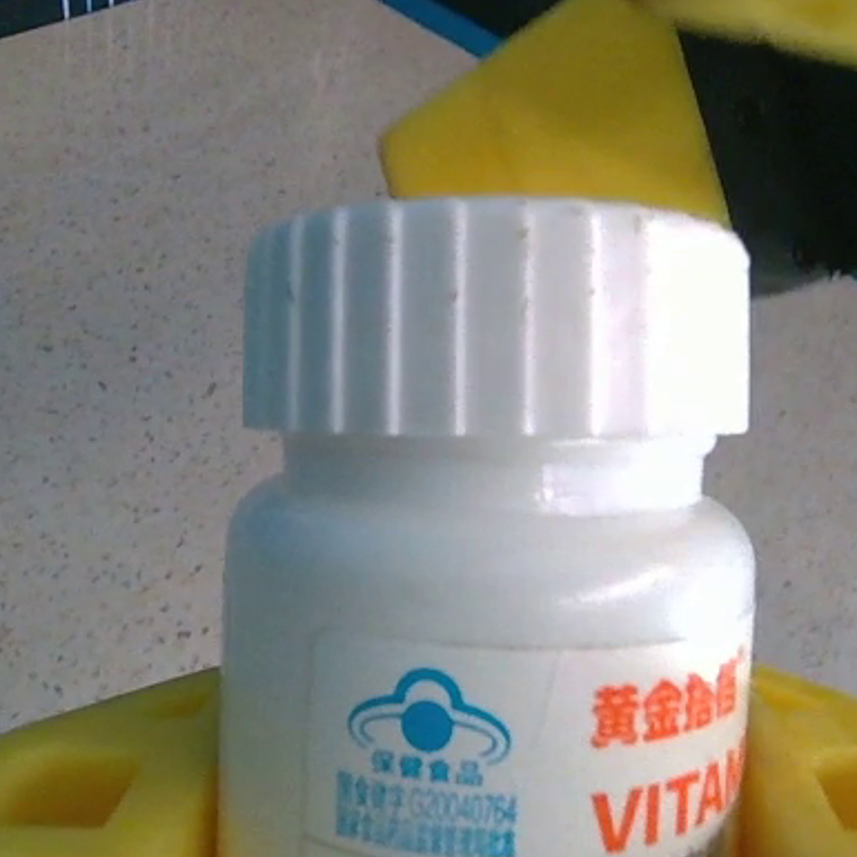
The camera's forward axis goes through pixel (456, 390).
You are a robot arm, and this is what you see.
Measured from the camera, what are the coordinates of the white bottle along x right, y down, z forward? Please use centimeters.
(0.2, 1.2, 5.2)
